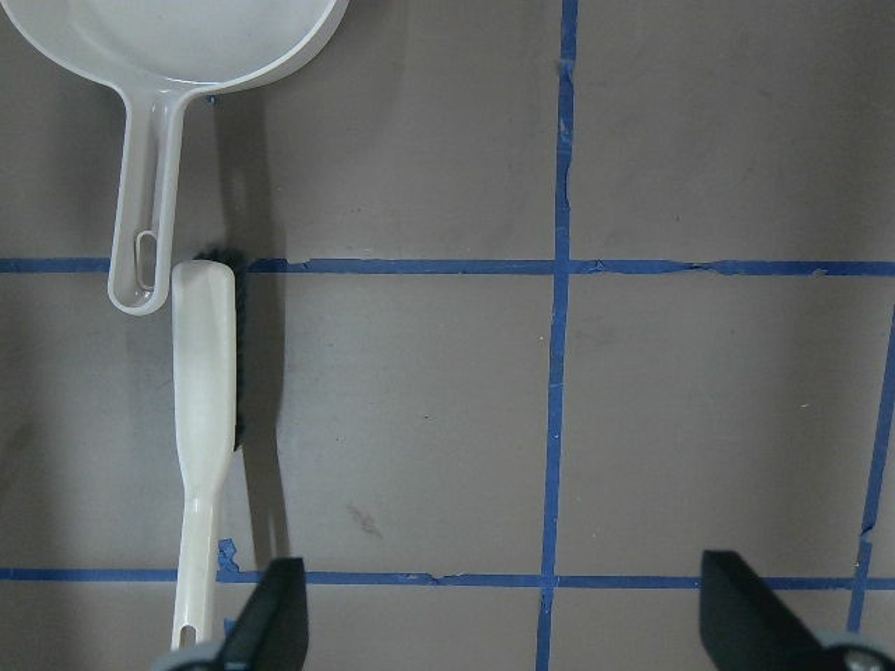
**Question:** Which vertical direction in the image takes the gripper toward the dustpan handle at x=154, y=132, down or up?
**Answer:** Up.

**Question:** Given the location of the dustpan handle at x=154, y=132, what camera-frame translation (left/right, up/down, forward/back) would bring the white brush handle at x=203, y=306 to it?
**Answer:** Left: 18 millimetres, up: 100 millimetres, back: 29 millimetres.

